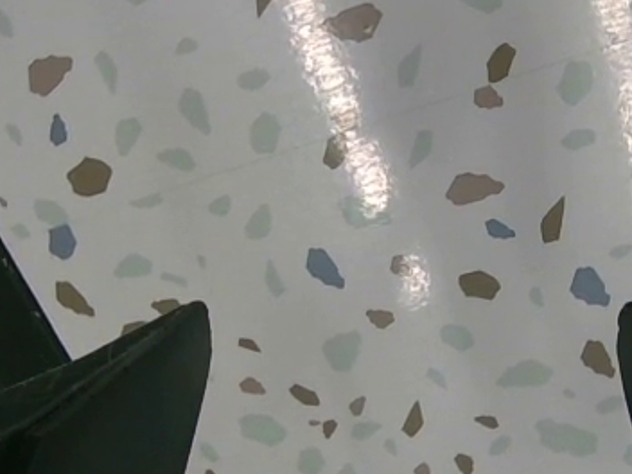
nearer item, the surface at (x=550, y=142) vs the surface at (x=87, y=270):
the surface at (x=550, y=142)
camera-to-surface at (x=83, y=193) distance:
29.1 centimeters
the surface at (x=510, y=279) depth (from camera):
26.5 centimeters
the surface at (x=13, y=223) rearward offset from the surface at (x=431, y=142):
5.1 centimeters
